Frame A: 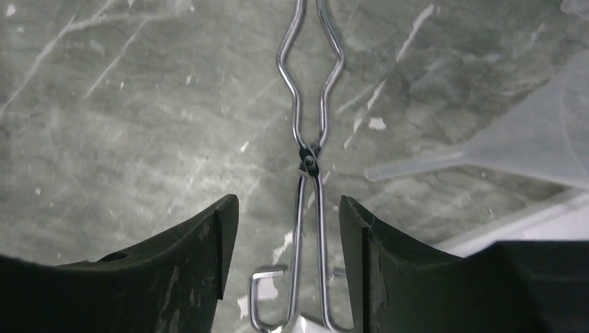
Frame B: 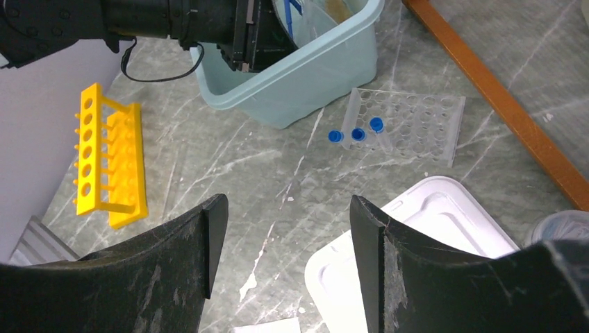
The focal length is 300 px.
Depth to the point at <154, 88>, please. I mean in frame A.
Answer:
165 mm
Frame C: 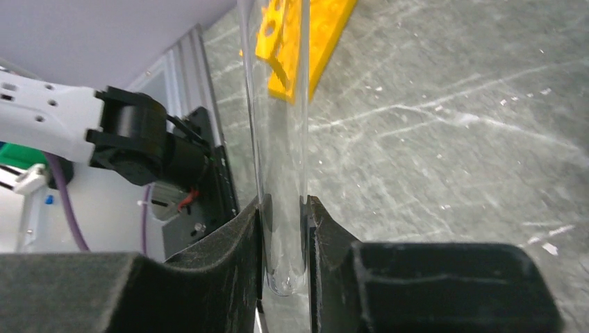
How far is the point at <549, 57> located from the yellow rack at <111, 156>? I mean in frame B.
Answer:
684 mm
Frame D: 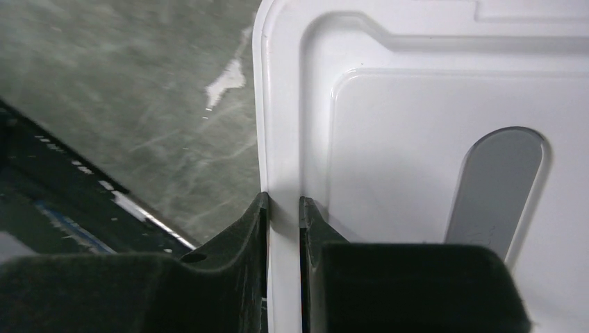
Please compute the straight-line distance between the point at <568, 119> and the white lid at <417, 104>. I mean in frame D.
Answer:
63 mm
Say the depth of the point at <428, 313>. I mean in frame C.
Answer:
29 mm
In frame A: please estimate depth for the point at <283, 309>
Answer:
196 mm
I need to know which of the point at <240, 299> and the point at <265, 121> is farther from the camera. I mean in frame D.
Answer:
the point at <265, 121>
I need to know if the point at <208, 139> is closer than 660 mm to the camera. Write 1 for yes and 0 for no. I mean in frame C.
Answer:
1
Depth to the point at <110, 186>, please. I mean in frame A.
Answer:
181 mm
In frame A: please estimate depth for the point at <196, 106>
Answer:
167 mm
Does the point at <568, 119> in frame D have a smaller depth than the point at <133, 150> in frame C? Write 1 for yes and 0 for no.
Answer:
1
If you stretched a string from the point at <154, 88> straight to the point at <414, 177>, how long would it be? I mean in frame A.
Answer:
153 mm
